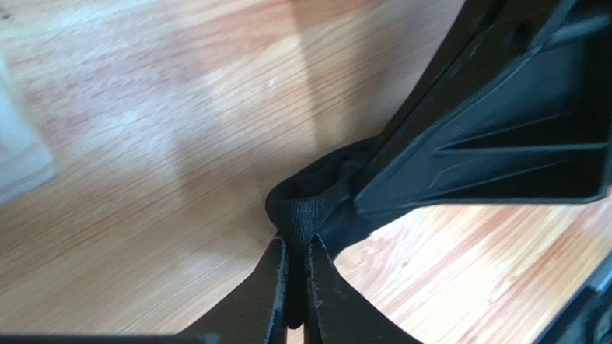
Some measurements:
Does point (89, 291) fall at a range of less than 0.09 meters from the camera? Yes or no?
no
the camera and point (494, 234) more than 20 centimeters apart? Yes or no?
yes
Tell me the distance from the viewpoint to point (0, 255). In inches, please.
4.7 inches
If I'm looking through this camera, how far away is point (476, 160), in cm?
16.6 centimeters
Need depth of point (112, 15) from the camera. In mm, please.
125 millimeters
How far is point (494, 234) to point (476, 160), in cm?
12.7 centimeters
